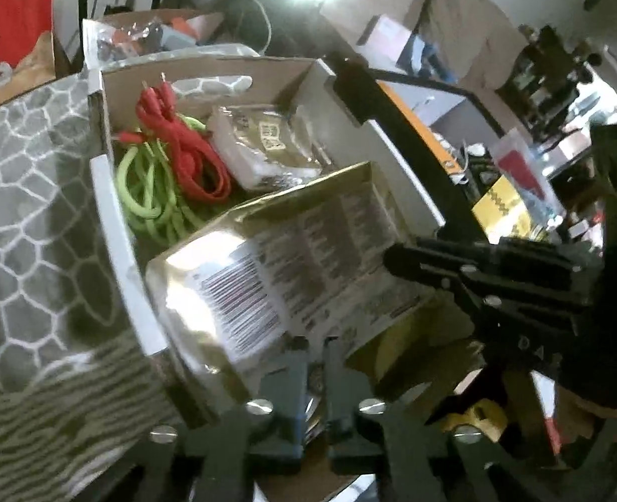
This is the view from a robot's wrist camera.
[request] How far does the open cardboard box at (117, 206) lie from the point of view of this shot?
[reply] Roughly 0.112 m.
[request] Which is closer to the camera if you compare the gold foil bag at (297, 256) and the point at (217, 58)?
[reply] the gold foil bag at (297, 256)
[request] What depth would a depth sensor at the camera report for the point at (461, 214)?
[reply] Looks like 0.248 m.
